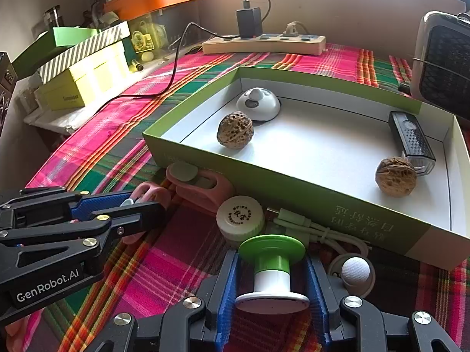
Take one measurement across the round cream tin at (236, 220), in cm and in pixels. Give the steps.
Physical size ≈ 2.7 cm
Endpoints: (219, 230), (261, 206)
Apparent size = sqrt((261 - 219)^2 + (230 - 206)^2) = 48 px
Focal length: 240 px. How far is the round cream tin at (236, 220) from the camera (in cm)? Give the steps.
Depth = focal length * physical size / apparent size = 240 * 2.7 / 48 = 13.5 cm
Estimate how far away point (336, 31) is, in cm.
43.4
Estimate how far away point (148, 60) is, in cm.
47.0
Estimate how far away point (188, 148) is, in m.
0.143
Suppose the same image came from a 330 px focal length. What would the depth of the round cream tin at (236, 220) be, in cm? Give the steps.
Depth = focal length * physical size / apparent size = 330 * 2.7 / 48 = 18.6 cm
